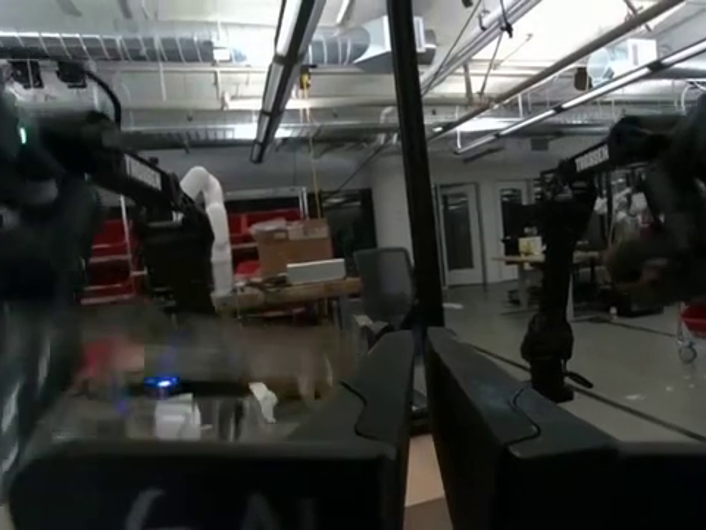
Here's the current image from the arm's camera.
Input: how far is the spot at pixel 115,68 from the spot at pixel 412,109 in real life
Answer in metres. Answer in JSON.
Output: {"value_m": 4.4}
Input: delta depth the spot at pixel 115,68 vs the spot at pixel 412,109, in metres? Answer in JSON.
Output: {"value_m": 3.6}
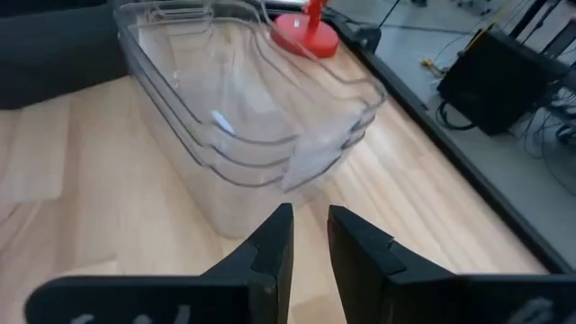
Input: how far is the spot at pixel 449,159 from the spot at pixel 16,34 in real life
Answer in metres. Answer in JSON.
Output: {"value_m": 0.6}
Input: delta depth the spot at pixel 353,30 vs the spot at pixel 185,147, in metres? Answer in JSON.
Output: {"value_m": 0.4}
